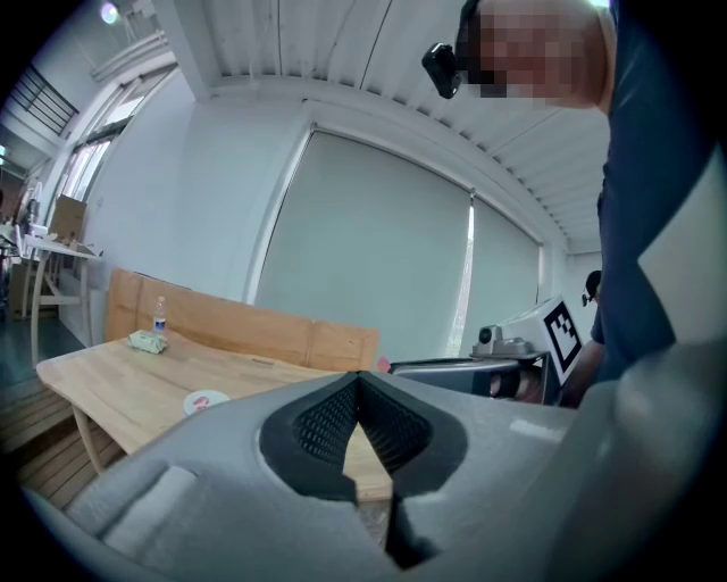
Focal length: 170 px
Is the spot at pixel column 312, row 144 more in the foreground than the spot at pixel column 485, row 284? yep
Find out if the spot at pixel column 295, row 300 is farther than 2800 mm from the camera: nope
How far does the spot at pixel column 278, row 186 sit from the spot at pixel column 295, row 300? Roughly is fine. 826 mm
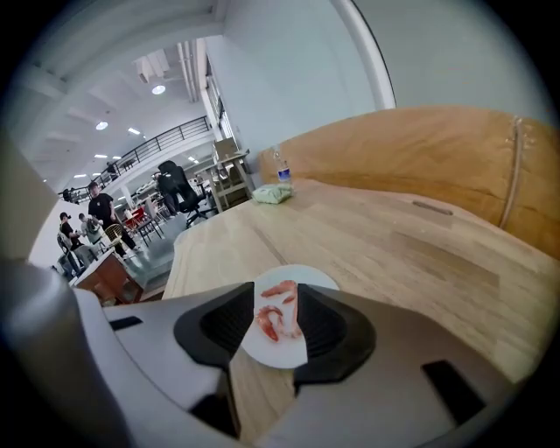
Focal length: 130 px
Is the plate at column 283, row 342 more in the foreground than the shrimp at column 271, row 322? yep
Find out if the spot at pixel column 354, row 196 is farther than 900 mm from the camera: nope
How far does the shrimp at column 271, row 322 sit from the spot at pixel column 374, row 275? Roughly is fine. 173 mm
